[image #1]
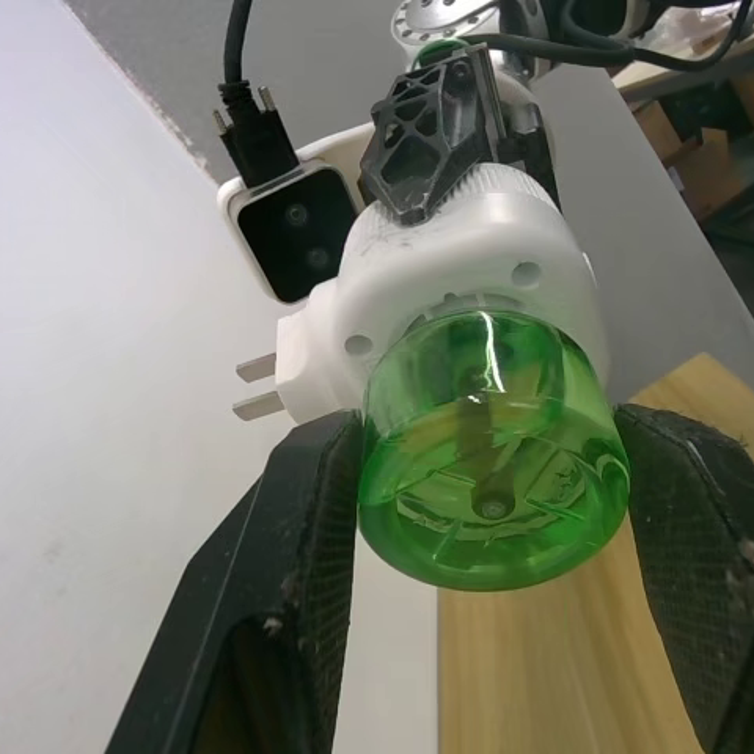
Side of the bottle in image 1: right.
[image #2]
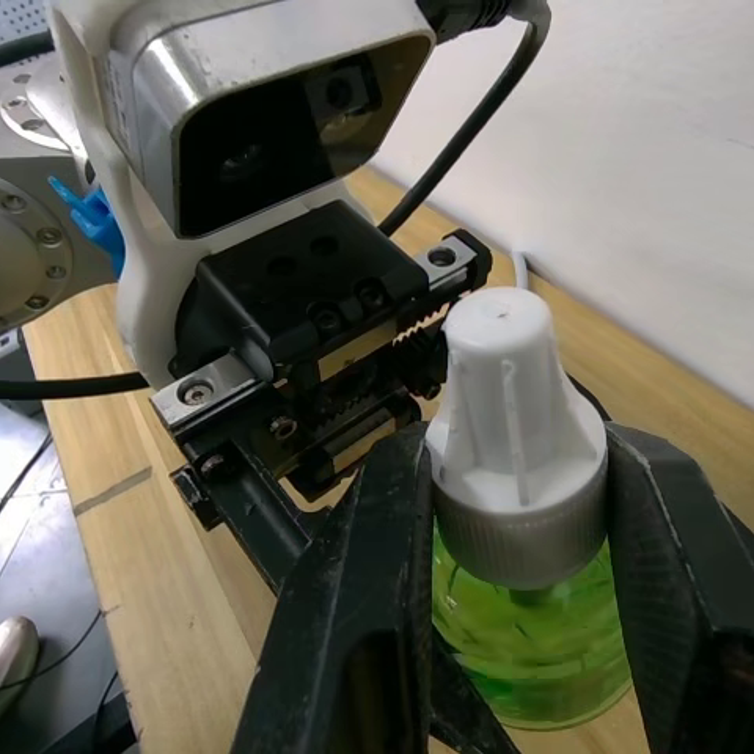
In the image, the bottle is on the right.
